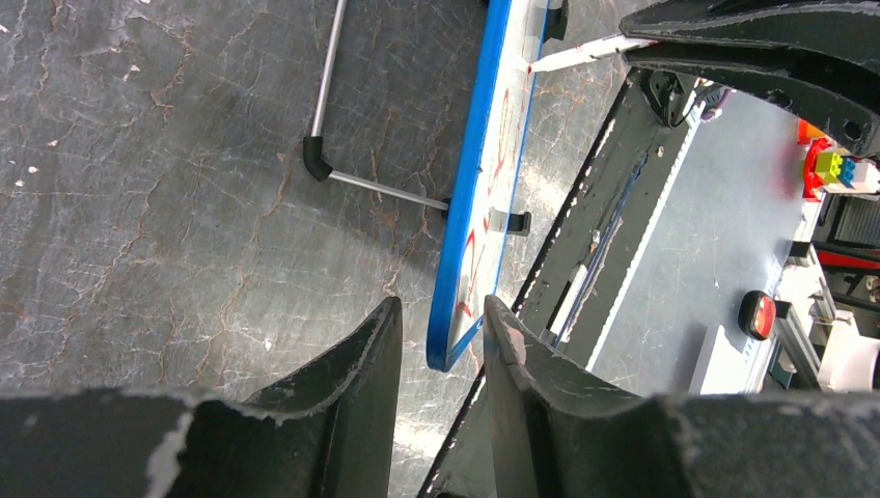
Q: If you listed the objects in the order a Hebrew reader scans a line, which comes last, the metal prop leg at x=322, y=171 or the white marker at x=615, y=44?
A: the metal prop leg
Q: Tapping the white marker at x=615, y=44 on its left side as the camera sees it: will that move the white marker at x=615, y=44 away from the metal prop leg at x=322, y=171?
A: yes
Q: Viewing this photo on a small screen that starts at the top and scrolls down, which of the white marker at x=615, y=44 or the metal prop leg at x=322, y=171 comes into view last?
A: the metal prop leg
